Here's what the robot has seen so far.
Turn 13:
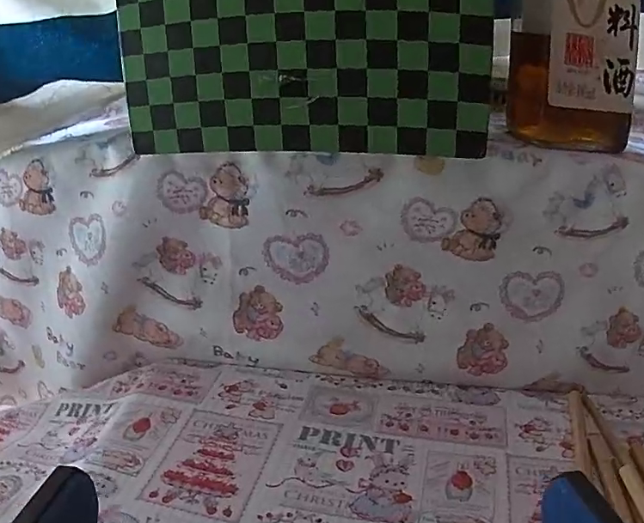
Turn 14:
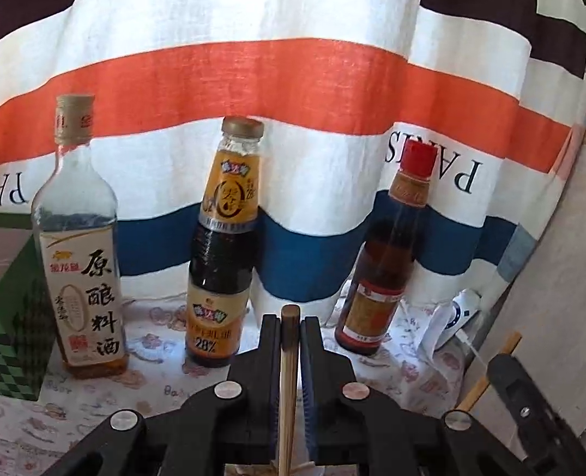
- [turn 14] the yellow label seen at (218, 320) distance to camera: 30.0cm.
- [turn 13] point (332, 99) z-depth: 23.0cm.
